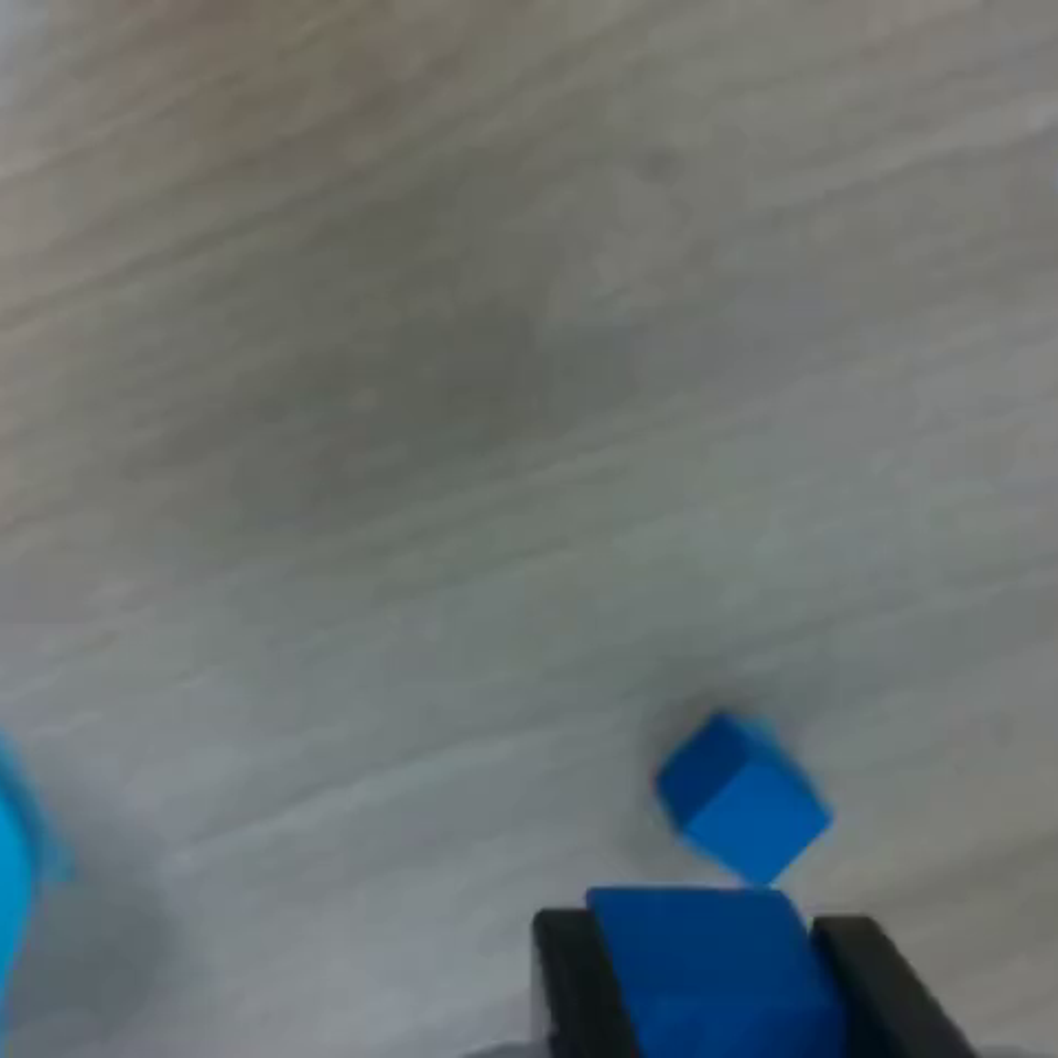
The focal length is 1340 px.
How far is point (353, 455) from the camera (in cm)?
28.9
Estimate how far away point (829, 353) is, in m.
0.286
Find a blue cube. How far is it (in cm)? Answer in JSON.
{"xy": [741, 803], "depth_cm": 29.6}
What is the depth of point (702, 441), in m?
0.292
